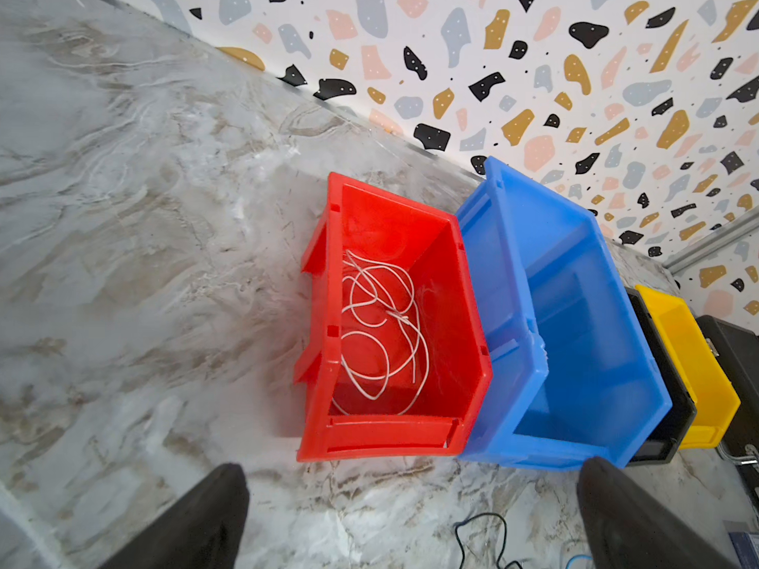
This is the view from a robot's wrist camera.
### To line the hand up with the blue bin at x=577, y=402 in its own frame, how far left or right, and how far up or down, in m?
Right by 0.161 m / down by 0.162 m

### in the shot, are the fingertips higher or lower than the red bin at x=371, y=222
Lower

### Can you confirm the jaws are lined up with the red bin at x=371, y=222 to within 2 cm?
No

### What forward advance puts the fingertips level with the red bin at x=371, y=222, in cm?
22.2 cm

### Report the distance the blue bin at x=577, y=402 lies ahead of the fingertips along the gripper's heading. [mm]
187 mm

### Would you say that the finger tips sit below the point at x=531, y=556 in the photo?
No

